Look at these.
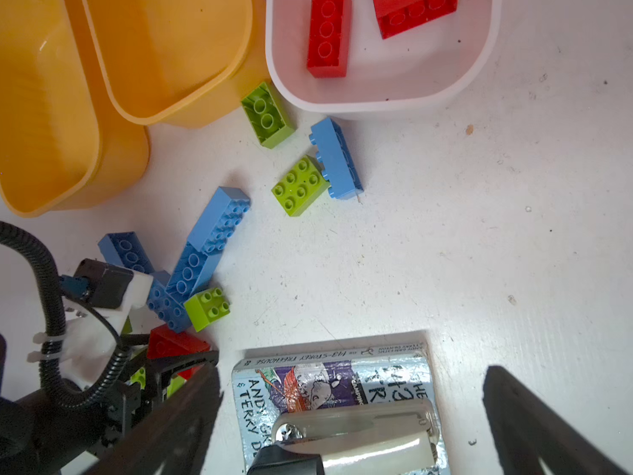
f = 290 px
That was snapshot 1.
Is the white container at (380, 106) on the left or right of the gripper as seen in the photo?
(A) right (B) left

(A)

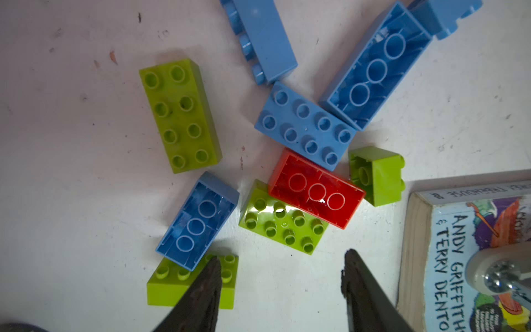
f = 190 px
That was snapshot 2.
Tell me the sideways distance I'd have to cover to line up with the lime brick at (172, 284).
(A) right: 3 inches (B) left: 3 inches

(B)

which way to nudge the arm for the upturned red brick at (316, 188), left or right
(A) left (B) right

(B)

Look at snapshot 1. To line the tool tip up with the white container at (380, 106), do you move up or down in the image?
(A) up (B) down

(A)

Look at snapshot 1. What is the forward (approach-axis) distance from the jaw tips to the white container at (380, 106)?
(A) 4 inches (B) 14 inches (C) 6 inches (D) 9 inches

(C)

